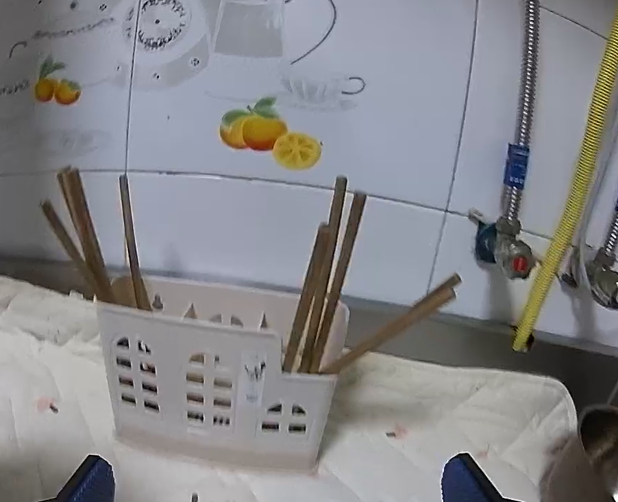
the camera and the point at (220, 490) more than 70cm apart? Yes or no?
No.
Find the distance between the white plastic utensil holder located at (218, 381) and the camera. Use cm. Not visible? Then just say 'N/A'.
29.9
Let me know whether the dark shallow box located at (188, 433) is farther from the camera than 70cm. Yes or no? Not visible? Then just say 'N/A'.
N/A
